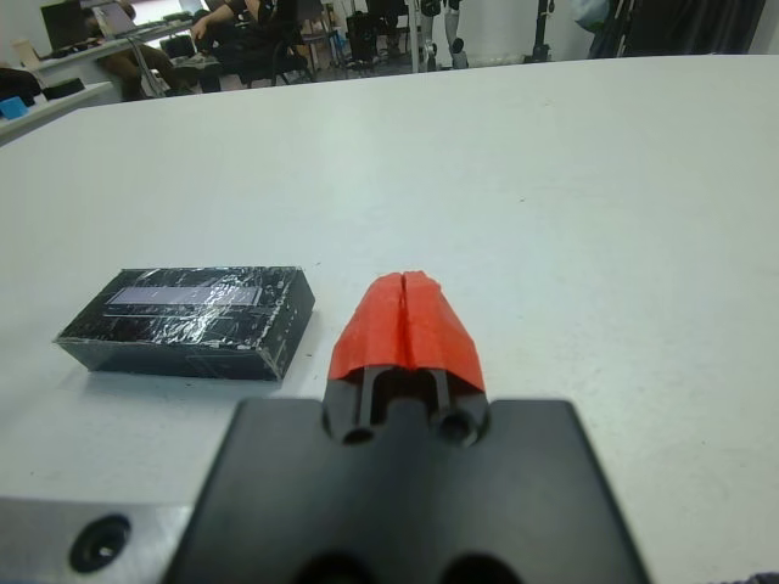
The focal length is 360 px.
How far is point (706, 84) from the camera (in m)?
0.396
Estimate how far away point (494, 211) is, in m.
0.252
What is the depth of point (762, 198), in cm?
22.5
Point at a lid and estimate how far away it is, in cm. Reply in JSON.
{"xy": [183, 320], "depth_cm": 17.2}
